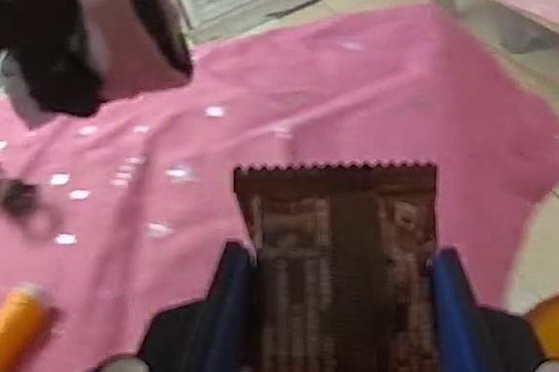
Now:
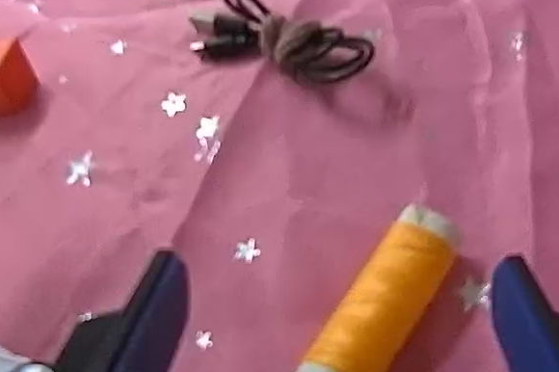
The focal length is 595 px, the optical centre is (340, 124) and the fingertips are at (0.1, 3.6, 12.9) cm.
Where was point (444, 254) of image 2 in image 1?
[36, 306]
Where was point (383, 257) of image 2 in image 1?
[1, 310]
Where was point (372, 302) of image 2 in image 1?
out of view
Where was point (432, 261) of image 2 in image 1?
[26, 310]
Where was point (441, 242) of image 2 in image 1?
[33, 299]
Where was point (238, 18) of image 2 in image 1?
out of view
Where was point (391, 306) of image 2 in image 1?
out of view
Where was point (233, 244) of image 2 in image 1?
out of view
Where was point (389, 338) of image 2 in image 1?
out of view
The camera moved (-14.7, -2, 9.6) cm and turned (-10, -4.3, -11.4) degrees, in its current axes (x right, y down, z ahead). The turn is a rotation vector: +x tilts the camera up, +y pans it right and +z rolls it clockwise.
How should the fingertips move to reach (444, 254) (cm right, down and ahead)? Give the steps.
Same point in image 1: (36, 306)
Lens distortion: too large to triangulate
Depth ≈ 14.3 cm
Right of the camera = (x - centre x) · depth / focal length = (444 - 340) · 14.3 / 595 = 2.5 cm
Down from the camera = (y - centre y) · depth / focal length = (254 - 124) · 14.3 / 595 = 3.1 cm
From the fingertips = (right, down, depth) - fingertips = (2.5, 3.1, 14.3) - (0.1, 3.6, 12.9) = (2.4, -0.5, 1.4) cm
Between the fingers? maybe
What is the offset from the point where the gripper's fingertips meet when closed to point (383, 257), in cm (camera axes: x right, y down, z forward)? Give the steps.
Same point in image 1: (1, 310)
Lens distortion: too large to triangulate
Depth ≈ 14.1 cm
Right of the camera = (x - centre x) · depth / focal length = (383 - 340) · 14.1 / 595 = 1.0 cm
Down from the camera = (y - centre y) · depth / focal length = (257 - 124) · 14.1 / 595 = 3.2 cm
From the fingertips = (right, down, depth) - fingertips = (1.0, 3.2, 14.1) - (0.1, 3.6, 12.9) = (0.9, -0.4, 1.2) cm
Between the fingers? maybe
